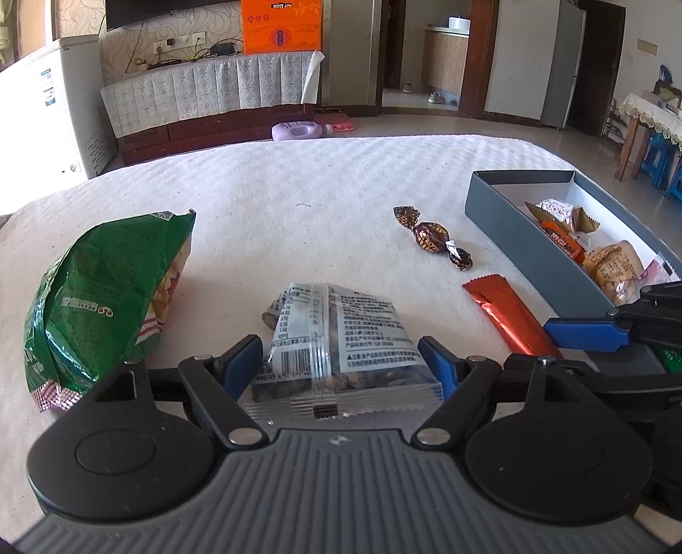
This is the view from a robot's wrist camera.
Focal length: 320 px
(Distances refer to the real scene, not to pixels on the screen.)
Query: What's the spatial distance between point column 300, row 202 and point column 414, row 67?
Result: Around 375.1cm.
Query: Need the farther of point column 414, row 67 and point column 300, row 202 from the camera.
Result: Point column 414, row 67 sits farther back.
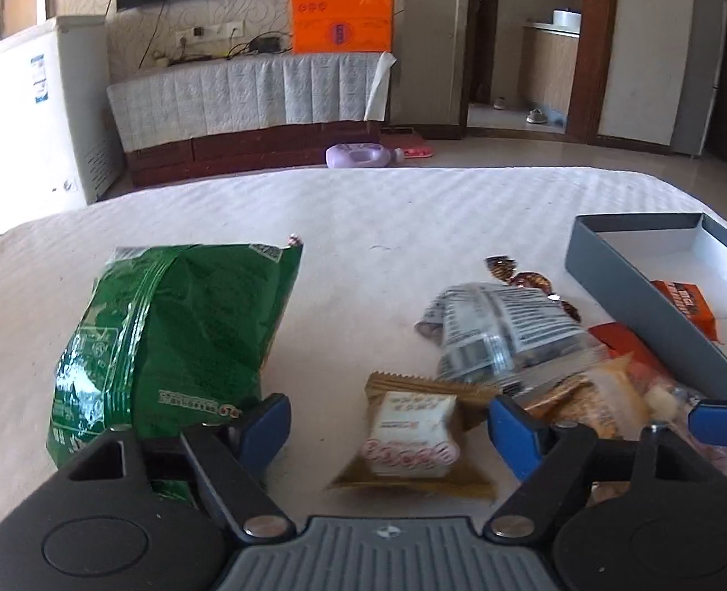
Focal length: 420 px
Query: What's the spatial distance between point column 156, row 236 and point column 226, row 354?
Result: Around 23.7cm.
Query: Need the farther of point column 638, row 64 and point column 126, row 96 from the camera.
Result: Point column 638, row 64 sits farther back.
